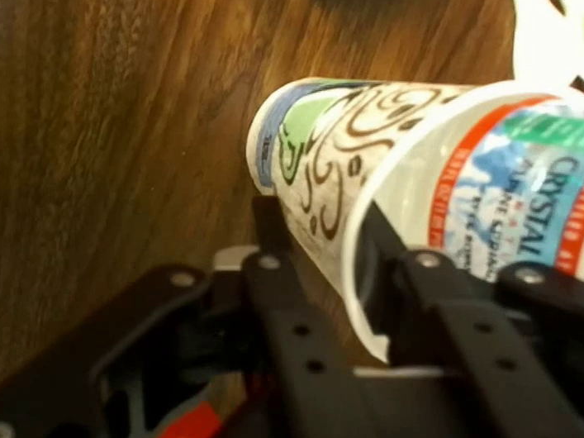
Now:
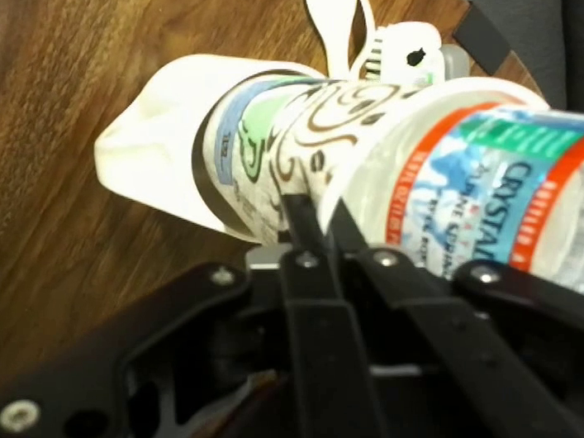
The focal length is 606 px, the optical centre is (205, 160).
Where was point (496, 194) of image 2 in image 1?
moved
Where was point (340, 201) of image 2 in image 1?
moved
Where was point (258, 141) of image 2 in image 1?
moved
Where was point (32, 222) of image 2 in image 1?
[168, 33]
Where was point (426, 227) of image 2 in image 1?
moved
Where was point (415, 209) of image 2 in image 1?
moved
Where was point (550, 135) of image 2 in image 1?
moved
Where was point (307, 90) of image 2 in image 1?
moved
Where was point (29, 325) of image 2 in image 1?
[189, 177]
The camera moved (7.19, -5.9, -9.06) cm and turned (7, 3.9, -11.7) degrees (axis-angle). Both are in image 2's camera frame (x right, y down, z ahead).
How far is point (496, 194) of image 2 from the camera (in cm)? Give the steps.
Same point in image 1: it moved, so can't triangulate
Depth by eye ≈ 13.3 cm
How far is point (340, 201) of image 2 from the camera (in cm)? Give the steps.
Same point in image 1: it moved, so can't triangulate
Depth by eye ≈ 15.9 cm
